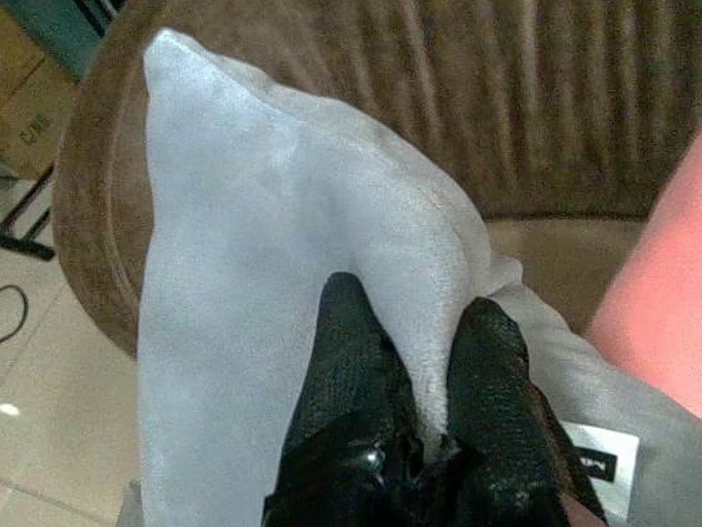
**distance from camera to pixel (70, 517)? In mm, please. Reply in plain English.**
Approximately 974 mm.

**Calculate the distance from pixel (238, 348) to pixel (238, 373). In mm, please. Reply in plain English.**
Close to 6 mm.

**how far apart pixel (70, 517) and pixel (640, 181)
In mm, please. Reply in plain English.**
Roughly 1073 mm in a straight line.

**Which has the lower depth value, pixel (238, 373) or pixel (323, 72)? Reply in plain English.**
Pixel (238, 373) is closest.

